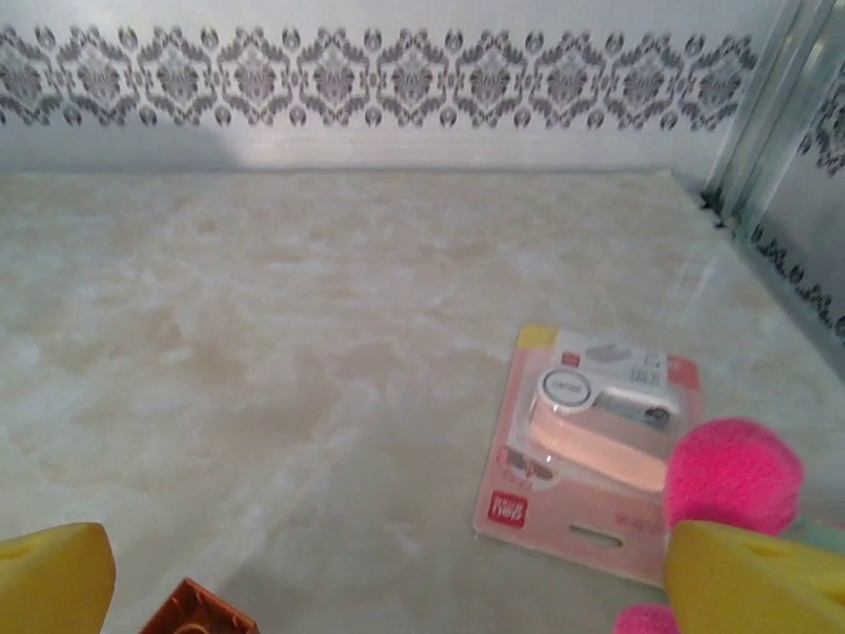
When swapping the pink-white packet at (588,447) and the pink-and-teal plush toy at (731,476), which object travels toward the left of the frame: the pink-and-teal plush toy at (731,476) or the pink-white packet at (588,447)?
the pink-and-teal plush toy
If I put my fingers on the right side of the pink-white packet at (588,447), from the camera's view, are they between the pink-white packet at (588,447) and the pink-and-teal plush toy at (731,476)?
yes
